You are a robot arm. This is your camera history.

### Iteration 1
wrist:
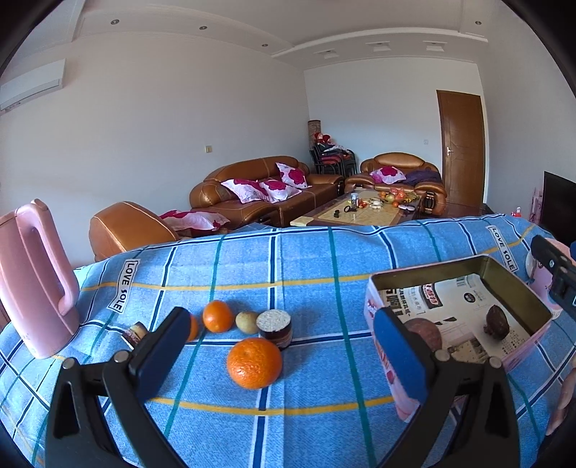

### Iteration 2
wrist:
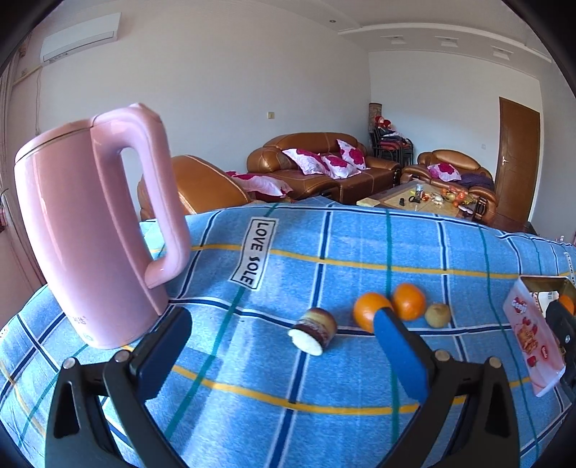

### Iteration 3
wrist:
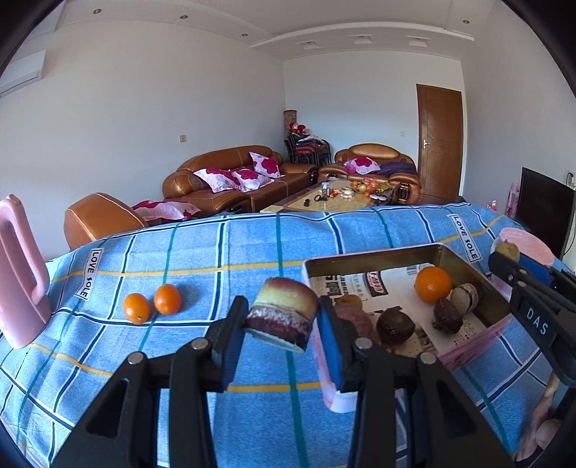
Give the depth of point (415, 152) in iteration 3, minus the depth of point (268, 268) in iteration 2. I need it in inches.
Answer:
114.2 inches
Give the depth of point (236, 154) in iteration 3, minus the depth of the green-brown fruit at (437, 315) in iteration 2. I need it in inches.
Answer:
101.5 inches
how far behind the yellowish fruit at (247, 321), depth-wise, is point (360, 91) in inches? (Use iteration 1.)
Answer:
about 116.9 inches
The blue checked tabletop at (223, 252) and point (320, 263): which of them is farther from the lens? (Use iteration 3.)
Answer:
the blue checked tabletop at (223, 252)
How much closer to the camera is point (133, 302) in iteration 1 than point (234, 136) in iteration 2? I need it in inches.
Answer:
72.6 inches
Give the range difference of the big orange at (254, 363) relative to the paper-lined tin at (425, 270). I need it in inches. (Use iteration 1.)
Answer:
about -2.6 inches
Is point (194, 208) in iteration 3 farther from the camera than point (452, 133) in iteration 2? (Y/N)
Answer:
N
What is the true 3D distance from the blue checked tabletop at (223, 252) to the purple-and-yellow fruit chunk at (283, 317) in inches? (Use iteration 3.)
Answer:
about 8.1 inches
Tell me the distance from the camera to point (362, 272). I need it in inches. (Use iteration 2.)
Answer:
about 9.1 inches
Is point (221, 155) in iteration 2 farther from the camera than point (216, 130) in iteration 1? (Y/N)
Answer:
N
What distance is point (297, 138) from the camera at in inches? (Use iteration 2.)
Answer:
about 94.6 inches
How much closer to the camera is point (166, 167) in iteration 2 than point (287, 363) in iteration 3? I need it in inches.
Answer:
1.0 inches
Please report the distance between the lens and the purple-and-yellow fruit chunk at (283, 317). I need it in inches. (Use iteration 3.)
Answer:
about 3.7 inches
